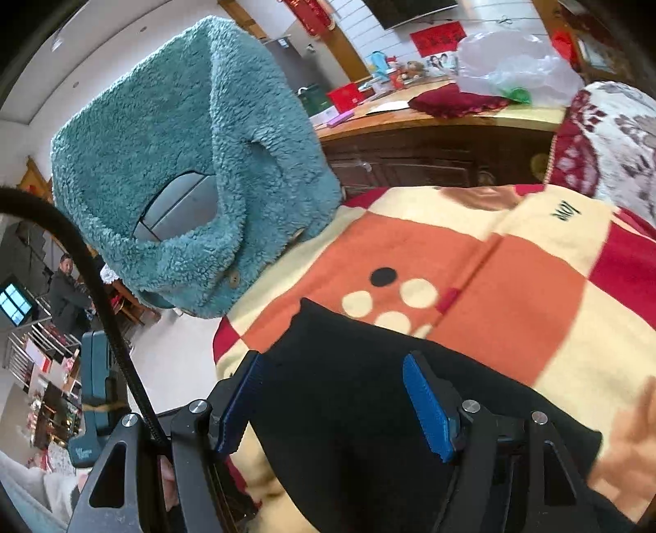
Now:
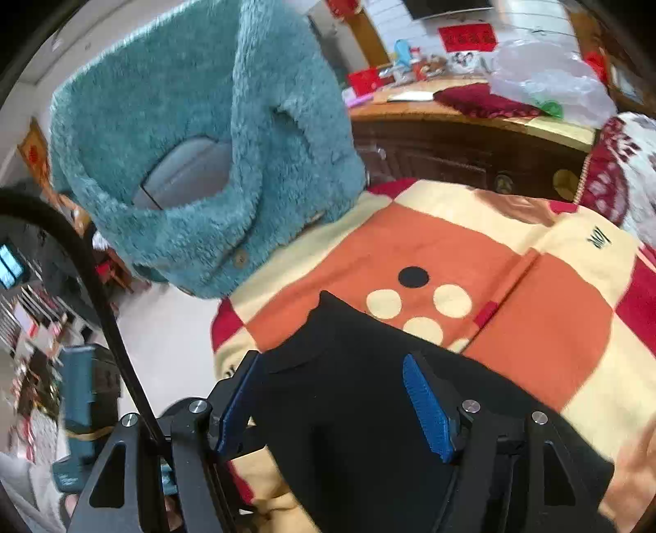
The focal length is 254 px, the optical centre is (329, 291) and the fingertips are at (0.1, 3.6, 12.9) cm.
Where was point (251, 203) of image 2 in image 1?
[237, 227]
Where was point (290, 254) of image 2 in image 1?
[277, 270]
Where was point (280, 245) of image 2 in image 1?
[268, 263]
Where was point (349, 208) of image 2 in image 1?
[328, 222]
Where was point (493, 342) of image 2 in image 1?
[456, 326]
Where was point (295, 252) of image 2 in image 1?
[282, 268]
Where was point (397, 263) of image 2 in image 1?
[369, 266]
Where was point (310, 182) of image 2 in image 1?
[287, 203]
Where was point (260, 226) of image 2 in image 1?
[248, 248]
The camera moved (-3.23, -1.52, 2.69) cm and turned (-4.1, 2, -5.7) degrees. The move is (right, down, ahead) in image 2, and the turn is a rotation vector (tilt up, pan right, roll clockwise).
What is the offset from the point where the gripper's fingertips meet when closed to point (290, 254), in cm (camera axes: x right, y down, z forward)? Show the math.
Match in image 1: (277, 270)
Lens distortion: small
With the camera's turn undone = (277, 270) rotated by (4.1, -2, 5.7) degrees = (270, 246)
Disparity in x = 270 − 290 = -20 px
Pixels from centre = 270 − 329 = -59 px
Depth = (focal length × move right − pixels from centre × move ahead) / disparity = (254 × (-3.23) − (-59) × 2.69) / (-20) = (-820.42 − (-158.71)) / (-20) = -661.71 / (-20) = 33.1 cm
Right of the camera ≈ -5.3 cm
Down from the camera ≈ -4.9 cm
From the fingertips = (right, down, depth) − fingertips = (-5.3, -4.9, 33.1) − (0.1, 3.6, 12.9) = (-5.4, -8.5, 20.2) cm
Would closing now pinch that exact spot? no
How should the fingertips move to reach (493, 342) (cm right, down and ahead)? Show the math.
Match in image 1: (456, 326)
Lens distortion: too large to triangulate
Depth ≈ 15.5 cm
Right of the camera ≈ 12.0 cm
Down from the camera ≈ 3.8 cm
From the fingertips = (right, down, depth) − fingertips = (12.0, 3.8, 15.5) − (0.1, 3.6, 12.9) = (11.9, 0.2, 2.6) cm
Would closing now pinch that exact spot? no
